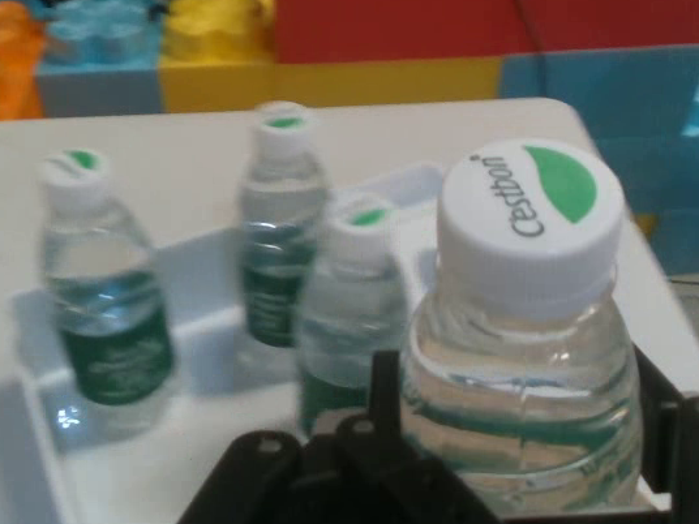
**Which is closer to the camera if you compare the surface at (354, 437) and the surface at (614, 153)?**
surface at (354, 437)

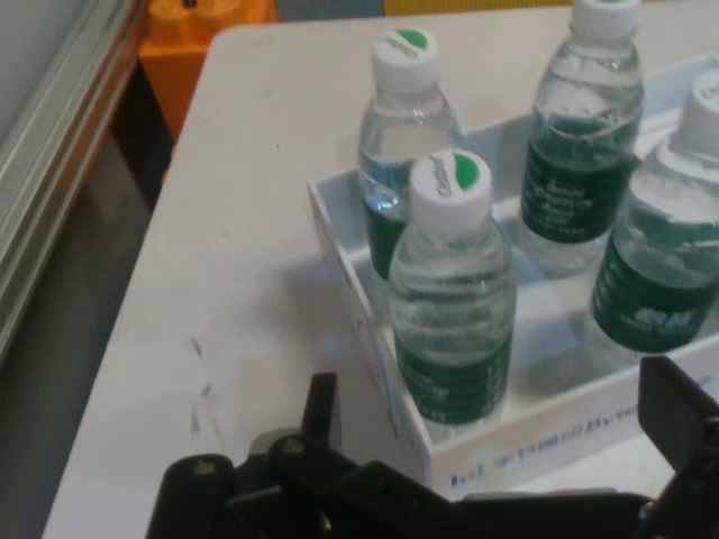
**Which is closer to the camera if you compare the surface at (7, 418) and the surface at (643, 323)?**
surface at (643, 323)

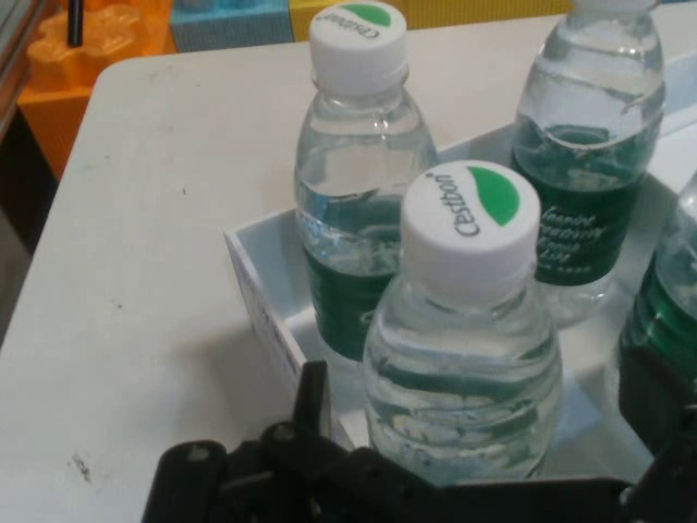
**Which is closer to the camera if you compare the surface at (60, 338) and the surface at (105, 159)?**
surface at (60, 338)

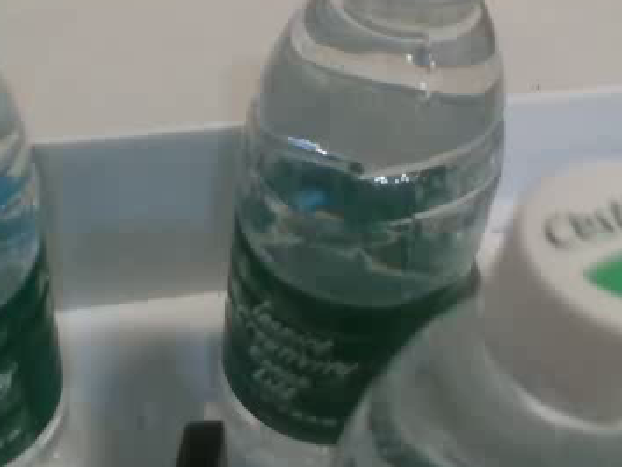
**Which is closer to the camera if you compare the surface at (371, 425) and the surface at (550, 441)?**
surface at (550, 441)

